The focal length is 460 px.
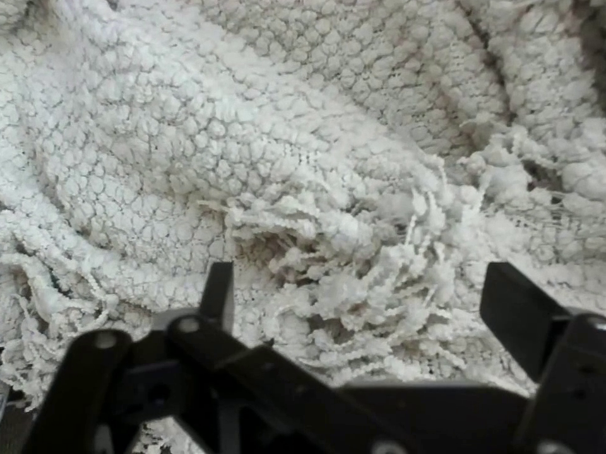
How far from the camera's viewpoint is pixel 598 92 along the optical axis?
0.765 ft

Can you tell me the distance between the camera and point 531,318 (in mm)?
136

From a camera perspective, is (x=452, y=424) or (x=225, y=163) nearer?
(x=452, y=424)

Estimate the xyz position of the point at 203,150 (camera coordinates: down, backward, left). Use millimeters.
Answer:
(-43, -258, 56)

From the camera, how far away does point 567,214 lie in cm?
22.9

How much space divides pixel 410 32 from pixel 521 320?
8.06 inches

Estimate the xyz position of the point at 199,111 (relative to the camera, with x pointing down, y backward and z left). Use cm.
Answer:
(-6.7, -26.7, 6.1)

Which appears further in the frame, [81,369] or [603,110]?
[603,110]

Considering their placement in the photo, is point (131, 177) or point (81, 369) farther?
point (131, 177)

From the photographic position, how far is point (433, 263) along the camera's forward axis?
220 millimetres

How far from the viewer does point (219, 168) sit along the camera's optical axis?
0.833 ft

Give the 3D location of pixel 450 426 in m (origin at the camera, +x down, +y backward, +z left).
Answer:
(0.037, -0.087, -0.027)

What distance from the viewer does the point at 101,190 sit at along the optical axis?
0.316 metres

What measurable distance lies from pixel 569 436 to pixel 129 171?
0.291 m

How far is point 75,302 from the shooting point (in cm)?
30.1

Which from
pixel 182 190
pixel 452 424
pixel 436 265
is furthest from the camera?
pixel 182 190

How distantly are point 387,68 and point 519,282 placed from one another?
190mm

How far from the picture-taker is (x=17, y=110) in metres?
0.395

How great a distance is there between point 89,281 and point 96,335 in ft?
0.723

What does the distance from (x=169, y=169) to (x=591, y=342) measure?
24.0 cm

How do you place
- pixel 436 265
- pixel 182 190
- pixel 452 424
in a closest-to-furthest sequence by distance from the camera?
1. pixel 452 424
2. pixel 436 265
3. pixel 182 190

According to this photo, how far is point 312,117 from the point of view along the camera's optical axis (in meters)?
0.279

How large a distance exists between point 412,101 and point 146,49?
0.171 m
